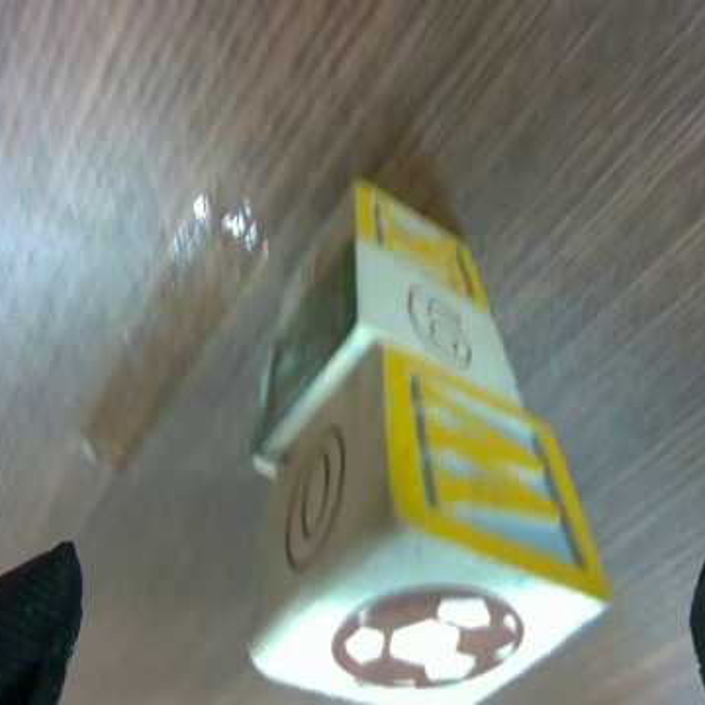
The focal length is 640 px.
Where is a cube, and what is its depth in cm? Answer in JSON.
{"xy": [429, 584], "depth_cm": 6.4}
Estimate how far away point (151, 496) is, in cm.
18.6
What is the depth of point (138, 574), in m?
0.208
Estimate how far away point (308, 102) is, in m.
0.122
